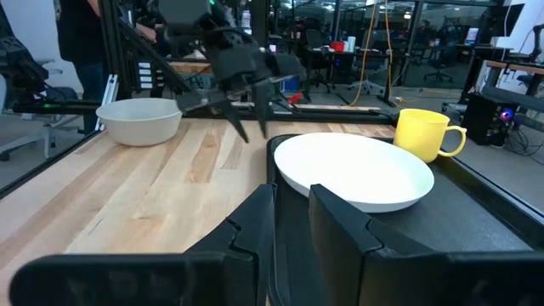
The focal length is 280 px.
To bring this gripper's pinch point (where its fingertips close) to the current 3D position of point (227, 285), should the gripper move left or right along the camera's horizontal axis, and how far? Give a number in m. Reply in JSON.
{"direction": "left", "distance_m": 0.017}

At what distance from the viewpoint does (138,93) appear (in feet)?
2.42

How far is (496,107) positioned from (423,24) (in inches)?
70.76

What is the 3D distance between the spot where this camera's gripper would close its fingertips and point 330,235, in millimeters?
32

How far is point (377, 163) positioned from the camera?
50.2 cm

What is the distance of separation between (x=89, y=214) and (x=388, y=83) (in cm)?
393.6

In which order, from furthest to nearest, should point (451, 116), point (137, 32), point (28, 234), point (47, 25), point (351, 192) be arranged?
point (451, 116), point (47, 25), point (137, 32), point (351, 192), point (28, 234)

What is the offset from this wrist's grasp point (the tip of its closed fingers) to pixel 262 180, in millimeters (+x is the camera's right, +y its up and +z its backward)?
(-26, -26, -340)

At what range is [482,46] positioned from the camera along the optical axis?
332.8 centimetres

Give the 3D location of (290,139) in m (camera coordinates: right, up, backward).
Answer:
(0.035, 0.026, -0.528)

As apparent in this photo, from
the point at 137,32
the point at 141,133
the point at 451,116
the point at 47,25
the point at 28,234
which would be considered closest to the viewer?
the point at 28,234

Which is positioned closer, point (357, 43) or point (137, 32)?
point (137, 32)

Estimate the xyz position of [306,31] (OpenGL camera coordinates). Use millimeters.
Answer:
(465, 1625, -3695)

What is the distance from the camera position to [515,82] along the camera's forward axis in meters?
3.00

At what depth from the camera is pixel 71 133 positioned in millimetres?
2363

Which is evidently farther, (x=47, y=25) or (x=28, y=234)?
(x=47, y=25)

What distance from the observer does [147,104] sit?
0.63 m

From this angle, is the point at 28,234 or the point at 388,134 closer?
the point at 28,234

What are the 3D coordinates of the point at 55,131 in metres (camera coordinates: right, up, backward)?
(-1.848, 0.188, -2.343)

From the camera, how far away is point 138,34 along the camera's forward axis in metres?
0.67

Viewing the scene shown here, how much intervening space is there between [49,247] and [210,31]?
31.3 cm

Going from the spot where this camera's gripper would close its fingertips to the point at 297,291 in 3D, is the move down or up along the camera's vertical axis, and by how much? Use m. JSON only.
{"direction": "down", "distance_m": 0.112}

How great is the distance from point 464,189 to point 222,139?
1.502 ft

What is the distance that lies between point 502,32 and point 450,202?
12.565 feet

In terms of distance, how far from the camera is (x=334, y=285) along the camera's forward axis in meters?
0.08

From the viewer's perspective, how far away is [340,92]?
4.07 metres

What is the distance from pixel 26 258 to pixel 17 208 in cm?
11.3
